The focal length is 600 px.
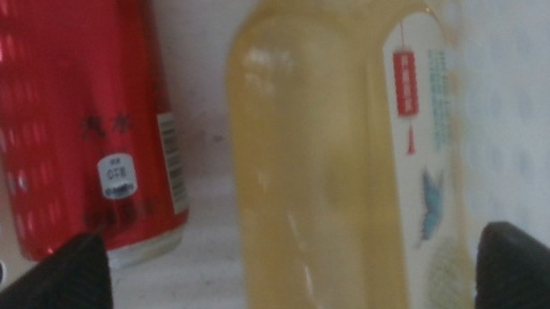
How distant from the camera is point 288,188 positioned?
0.537 feet

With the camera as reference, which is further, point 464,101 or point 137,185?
point 464,101

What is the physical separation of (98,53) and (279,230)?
7.2cm

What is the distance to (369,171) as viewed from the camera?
16.2cm

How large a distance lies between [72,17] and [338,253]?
0.328 feet

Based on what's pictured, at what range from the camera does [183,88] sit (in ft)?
0.691

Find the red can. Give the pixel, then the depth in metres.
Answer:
(73, 68), 0.171 metres

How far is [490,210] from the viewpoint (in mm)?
249

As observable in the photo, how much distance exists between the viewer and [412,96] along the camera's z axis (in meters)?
0.164

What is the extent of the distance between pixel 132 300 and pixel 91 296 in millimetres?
117

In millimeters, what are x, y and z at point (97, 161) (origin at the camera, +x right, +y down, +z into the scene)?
(-51, 2, 174)

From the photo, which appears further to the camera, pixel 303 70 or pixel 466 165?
pixel 466 165

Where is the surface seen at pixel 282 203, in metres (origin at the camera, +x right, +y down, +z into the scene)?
(0.002, 0.013, 0.165)

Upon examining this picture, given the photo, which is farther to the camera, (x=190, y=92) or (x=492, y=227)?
(x=190, y=92)

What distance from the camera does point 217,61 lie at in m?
0.208

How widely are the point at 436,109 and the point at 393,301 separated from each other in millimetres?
54

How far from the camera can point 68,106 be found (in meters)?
0.172

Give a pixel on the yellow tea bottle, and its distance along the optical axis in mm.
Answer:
[338, 147], 160 mm

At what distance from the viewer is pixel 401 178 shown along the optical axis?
16.4 cm
